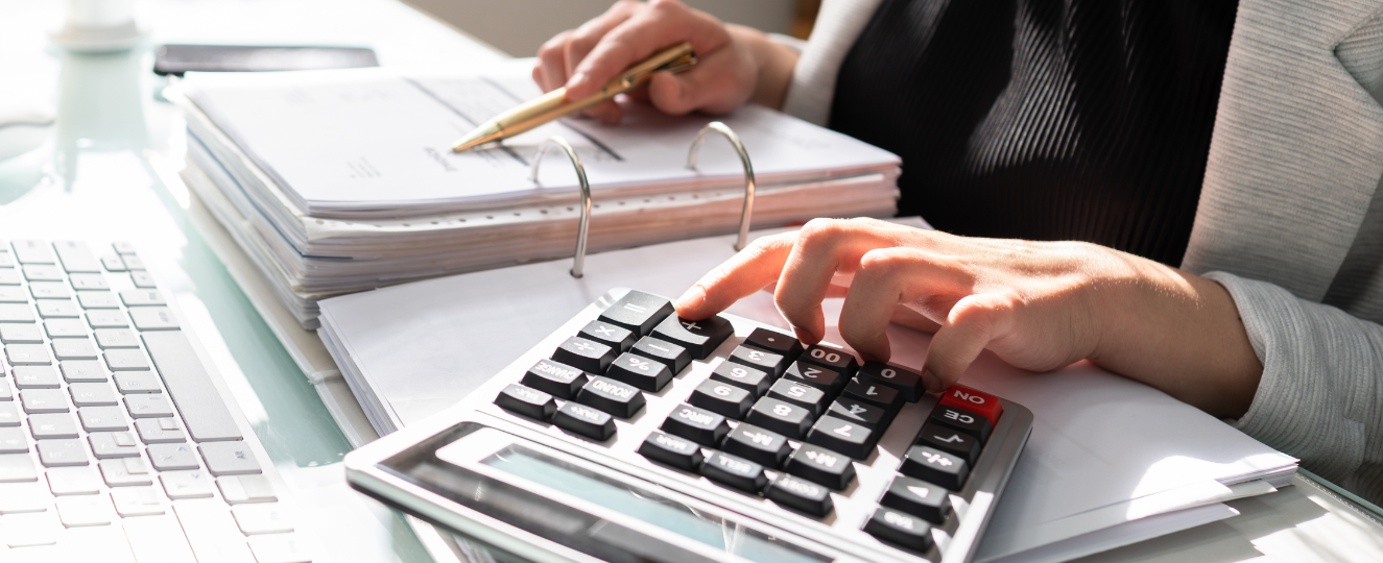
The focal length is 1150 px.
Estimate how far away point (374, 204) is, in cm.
40.8
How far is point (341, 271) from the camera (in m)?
0.405
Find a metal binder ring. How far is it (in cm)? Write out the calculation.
Location: (583, 195)
Edges: (554, 136), (579, 276)
Size in the image = sqrt((579 - 554)^2 + (276 - 136)^2) = 142 px
Actual size ≈ 5.3 cm
Depth = focal length * actual size / size in the image = 1150 * 5.3 / 142 = 42.9 cm
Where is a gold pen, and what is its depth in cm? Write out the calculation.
Location: (565, 106)
Edges: (451, 148), (694, 54)
Size in the image = sqrt((694 - 451)^2 + (148 - 54)^2) = 261 px
Actual size ≈ 12.0 cm
Depth = focal length * actual size / size in the image = 1150 * 12.0 / 261 = 52.9 cm
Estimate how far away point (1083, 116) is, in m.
0.507
